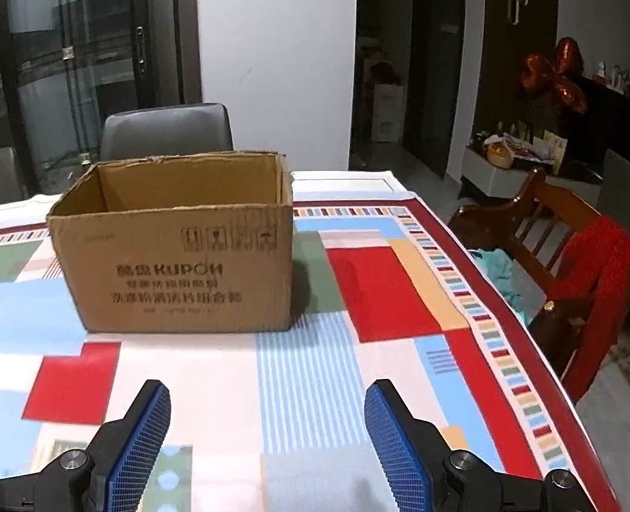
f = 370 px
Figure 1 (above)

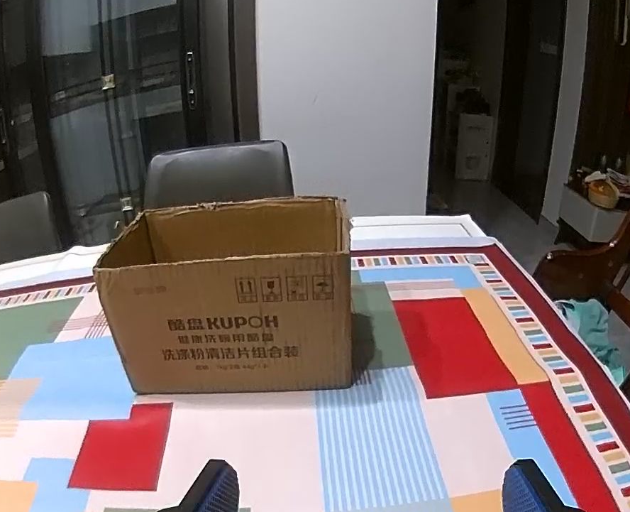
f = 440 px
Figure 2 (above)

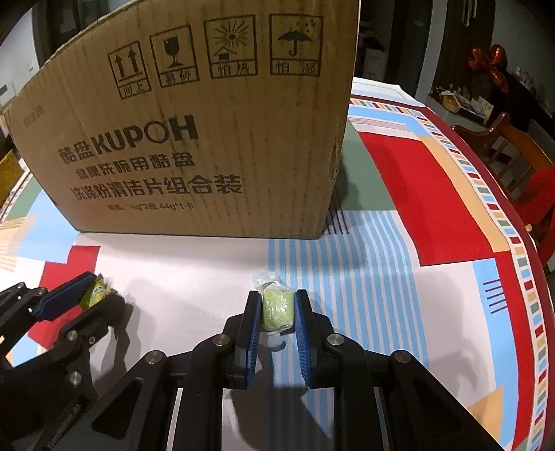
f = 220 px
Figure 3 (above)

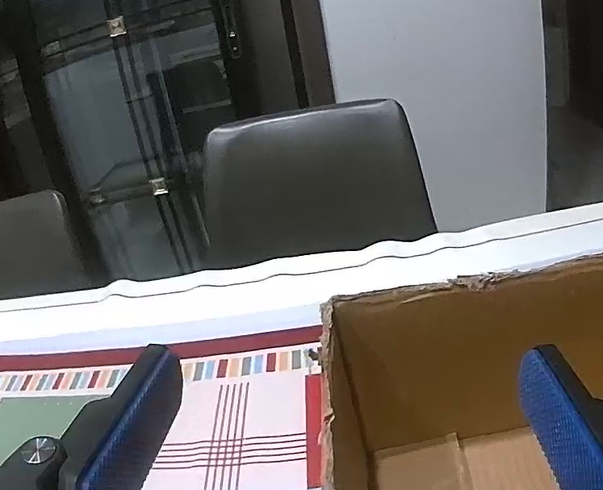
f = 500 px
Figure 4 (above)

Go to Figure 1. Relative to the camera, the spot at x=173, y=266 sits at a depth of 322mm.
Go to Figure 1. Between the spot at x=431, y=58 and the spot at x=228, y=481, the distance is 3375mm.
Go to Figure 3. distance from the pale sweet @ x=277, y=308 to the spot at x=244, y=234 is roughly 56mm
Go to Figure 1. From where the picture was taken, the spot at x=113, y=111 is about 1365mm away.
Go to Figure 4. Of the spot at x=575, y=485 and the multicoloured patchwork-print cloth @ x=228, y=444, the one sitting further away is the multicoloured patchwork-print cloth @ x=228, y=444.
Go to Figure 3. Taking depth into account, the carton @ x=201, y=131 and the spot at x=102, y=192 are 91mm apart.
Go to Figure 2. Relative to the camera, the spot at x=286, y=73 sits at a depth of 1390mm.
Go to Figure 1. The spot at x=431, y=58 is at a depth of 2821mm.
